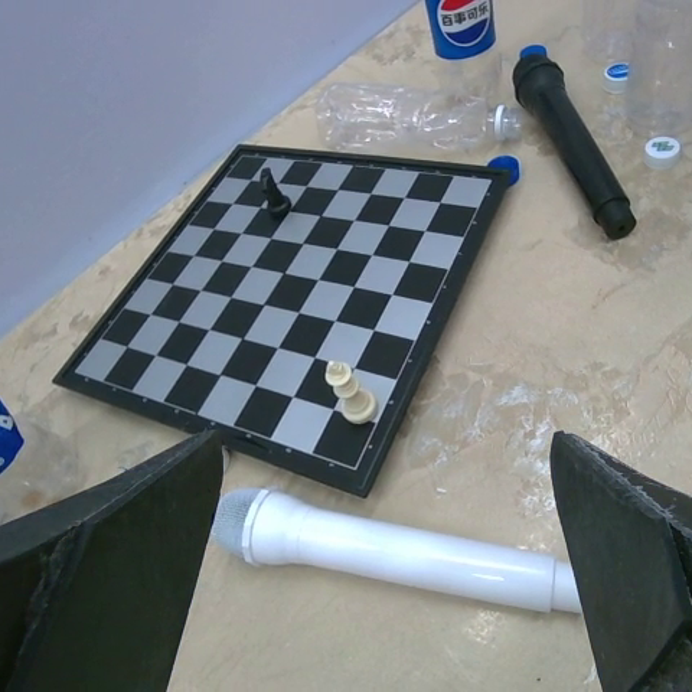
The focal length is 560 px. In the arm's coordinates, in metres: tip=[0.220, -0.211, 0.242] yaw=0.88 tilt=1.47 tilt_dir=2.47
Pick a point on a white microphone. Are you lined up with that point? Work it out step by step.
White microphone: pixel (267, 526)
Going straight down, the gripper lands at: (492, 611)
Gap right in the image ≈ -0.127 m
Gap up in the image ≈ 0.045 m
Image right, in the arm's axes = (cos(yaw), sin(yaw)) = (cos(0.88), sin(0.88)) = (0.637, 0.771)
Image up, in the arm's axes = (-sin(yaw), cos(yaw)) = (-0.771, 0.637)
Move = gap right * image right + gap up * image up = -0.127 * (0.637, 0.771) + 0.045 * (-0.771, 0.637) = (-0.116, -0.069) m
Goal = tip + move = (0.220, -0.211) + (-0.116, -0.069) = (0.104, -0.280) m
Length of the move = sqrt((-0.116)^2 + (-0.069)^2) = 0.135 m
Lined up (within 0.02 m)? 0.135 >= 0.02, so no
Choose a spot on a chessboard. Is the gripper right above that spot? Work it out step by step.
Chessboard: pixel (219, 339)
Going straight down, the gripper lands at: (492, 611)
Gap right in the image ≈ -0.204 m
Gap up in the image ≈ 0.214 m
Image right, in the arm's axes = (cos(yaw), sin(yaw)) = (cos(0.88), sin(0.88)) = (0.637, 0.771)
Image up, in the arm's axes = (-sin(yaw), cos(yaw)) = (-0.771, 0.637)
Move = gap right * image right + gap up * image up = -0.204 * (0.637, 0.771) + 0.214 * (-0.771, 0.637) = (-0.295, -0.021) m
Goal = tip + move = (0.220, -0.211) + (-0.295, -0.021) = (-0.075, -0.232) m
Length of the move = sqrt((-0.295)^2 + (-0.021)^2) = 0.296 m
Lined up (within 0.02 m)? 0.296 >= 0.02, so no
